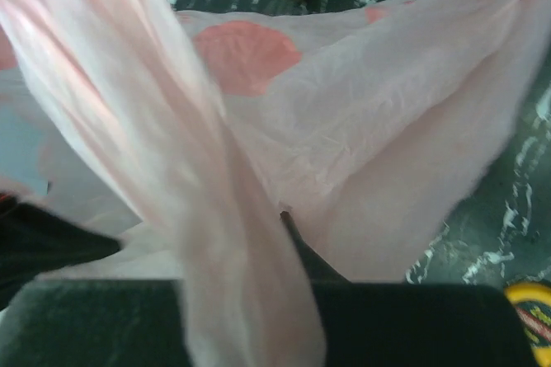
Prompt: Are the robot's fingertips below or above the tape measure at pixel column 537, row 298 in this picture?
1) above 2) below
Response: 1) above

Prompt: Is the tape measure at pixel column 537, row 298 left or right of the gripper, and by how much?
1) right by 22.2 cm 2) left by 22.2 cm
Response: 1) right by 22.2 cm

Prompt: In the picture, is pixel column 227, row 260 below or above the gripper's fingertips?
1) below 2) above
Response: 1) below

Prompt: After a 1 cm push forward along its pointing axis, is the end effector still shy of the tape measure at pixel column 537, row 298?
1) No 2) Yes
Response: 2) Yes

